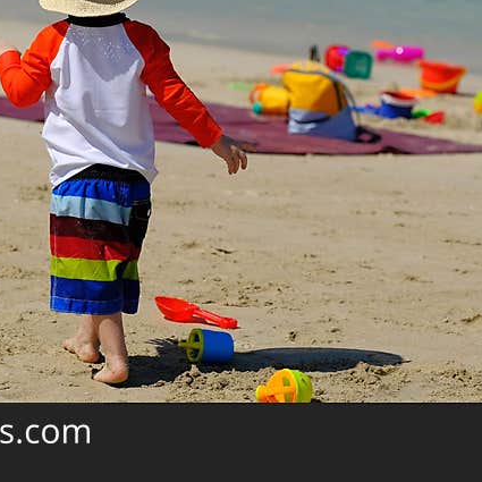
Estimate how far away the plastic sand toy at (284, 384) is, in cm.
744.5
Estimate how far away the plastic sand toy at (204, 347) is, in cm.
825.0
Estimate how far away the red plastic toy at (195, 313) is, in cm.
910.9
